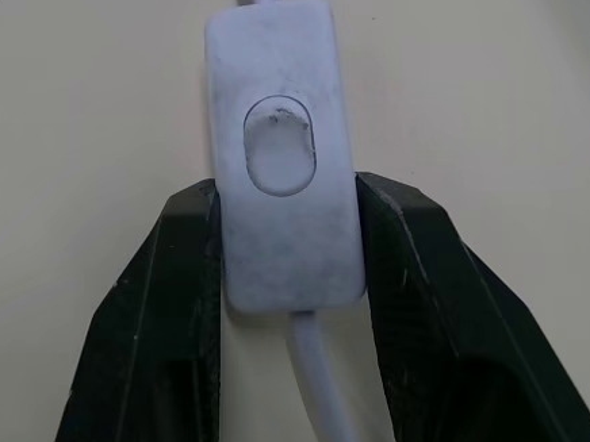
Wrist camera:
The physical length of the small flat white rectangular switch comes to roughly 0.052 m.
The real-world width of the small flat white rectangular switch is close to 0.022 m.
Measured from the camera, the small flat white rectangular switch is 0.089 m away.
